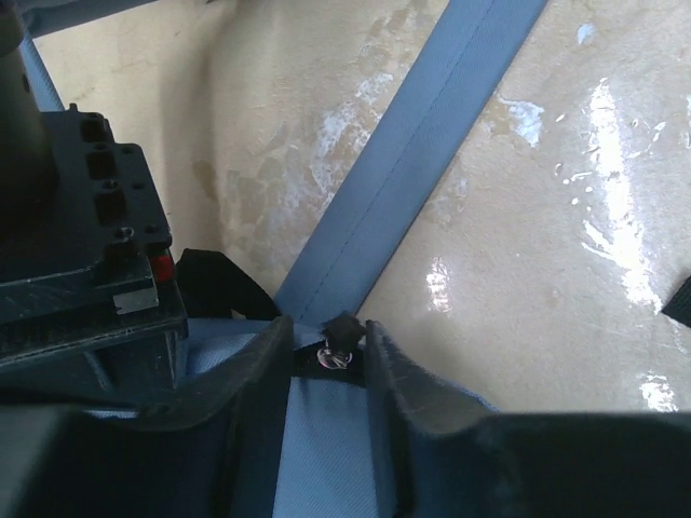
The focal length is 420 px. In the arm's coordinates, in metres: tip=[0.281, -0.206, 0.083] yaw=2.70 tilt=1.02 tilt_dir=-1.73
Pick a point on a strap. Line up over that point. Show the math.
Strap: pixel (478, 35)
Spot straight below the gripper: (392, 326)
Offset right in the image ≈ 0.048 m
Offset up in the image ≈ 0.147 m
Image right, in the arm's axes = (cos(yaw), sin(yaw)) = (cos(2.70), sin(2.70)) = (-0.904, 0.427)
Image up, in the arm's axes = (-sin(yaw), cos(yaw)) = (-0.427, -0.904)
Move = offset right × image right + offset up × image up = 0.048 × (-0.904, 0.427) + 0.147 × (-0.427, -0.904) = (-0.106, -0.112) m
Goal = tip + move = (0.281, -0.206) + (-0.106, -0.112) = (0.175, -0.318) m
Length of the move = √((-0.106)² + (-0.112)²) = 0.154 m
Lined up already (within 0.02 m)? 0.154 ≥ 0.02, so no
